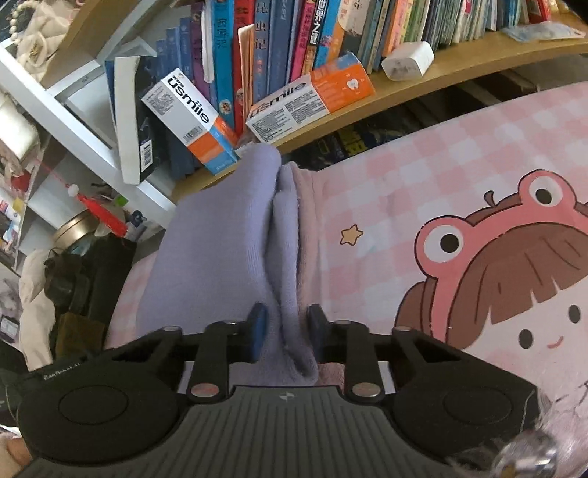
1. Camera-to-spot at x=326, y=289 range?
20.1 centimeters
2. camera distance: the spot at x=52, y=244 less than the spot at x=70, y=327? Answer yes or no.
No
3. Find the distance between the spot at x=132, y=294 and the camera.
41.1 centimeters
4. Less than 11 centimeters from the camera: is that where the spot at x=430, y=374 is? Answer yes or no.
Yes
5. Looking at this photo, what's the depth of the spot at x=390, y=113?
38.4 centimeters
